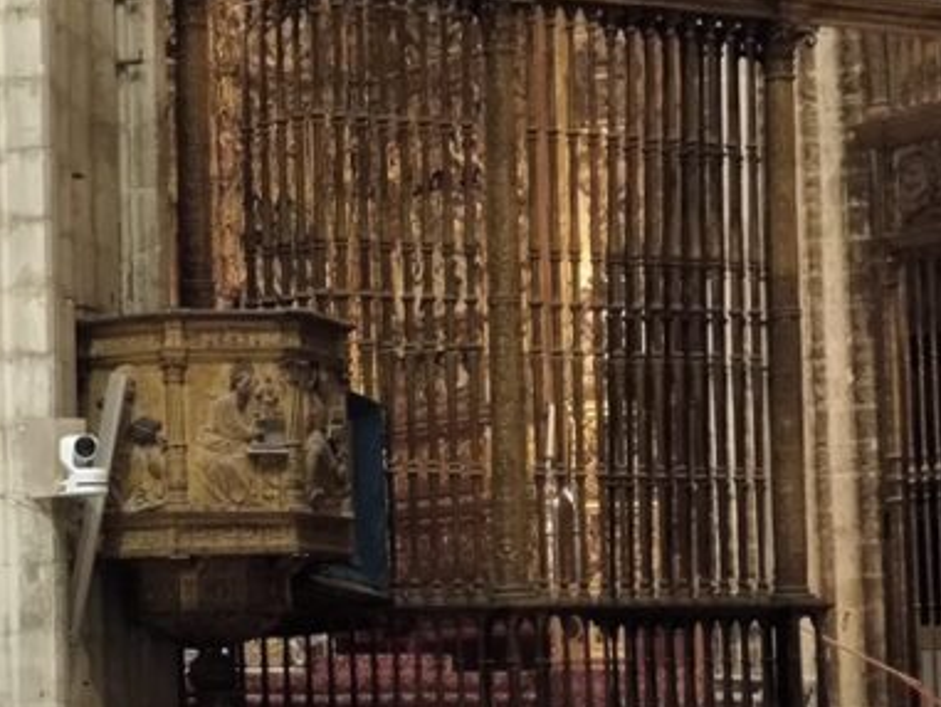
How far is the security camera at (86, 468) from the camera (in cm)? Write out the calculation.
Endpoints: (82, 431), (82, 497)
Real span ≈ 29.6 cm
Span in the image = 497 - 431 = 66 px
Focal length ≈ 3190 px
Depth = focal length · real span / span in the image = 3190 · 29.6 / 66 = 1430.7 cm
